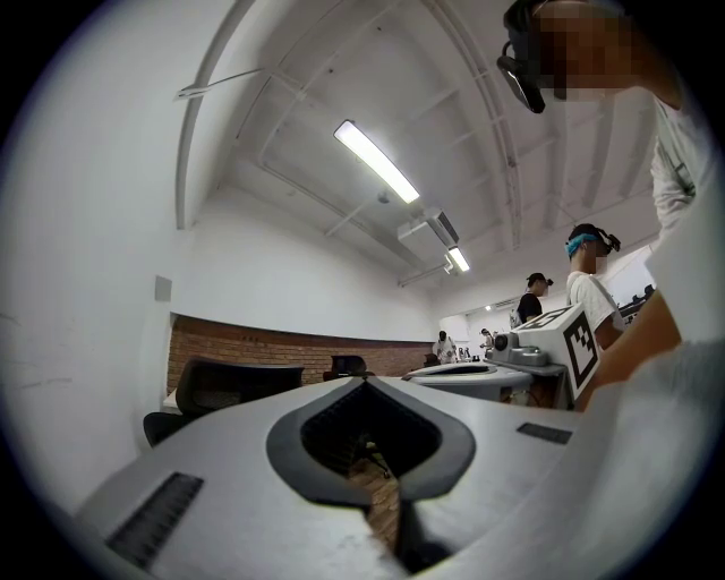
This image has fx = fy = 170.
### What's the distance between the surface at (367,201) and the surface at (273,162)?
It comes to 144 centimeters.

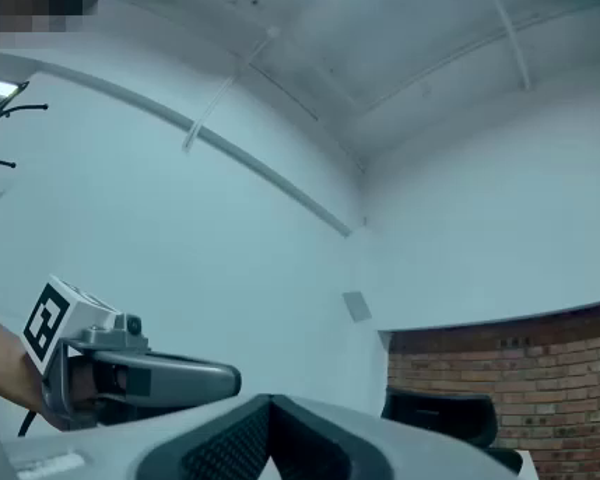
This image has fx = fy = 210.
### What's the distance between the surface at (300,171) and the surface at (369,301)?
It comes to 106 centimeters.

